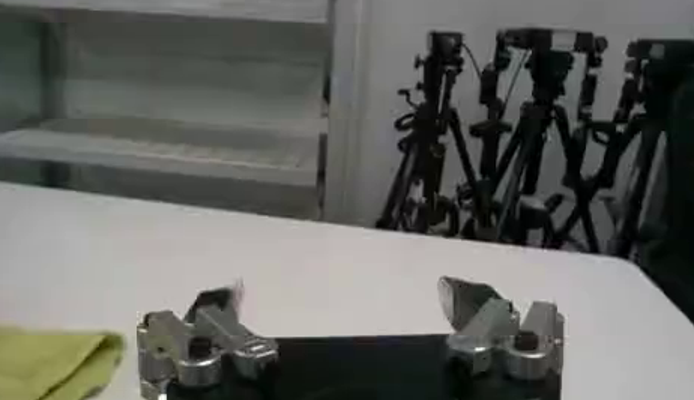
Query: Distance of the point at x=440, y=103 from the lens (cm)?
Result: 112.7 centimetres
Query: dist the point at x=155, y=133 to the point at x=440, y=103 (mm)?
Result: 823 millimetres
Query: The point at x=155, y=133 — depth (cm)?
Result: 142.3 centimetres
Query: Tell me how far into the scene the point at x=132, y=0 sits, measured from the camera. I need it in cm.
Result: 109.7 centimetres
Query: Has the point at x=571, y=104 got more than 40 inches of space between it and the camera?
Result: yes
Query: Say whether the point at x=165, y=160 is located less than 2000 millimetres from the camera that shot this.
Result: yes
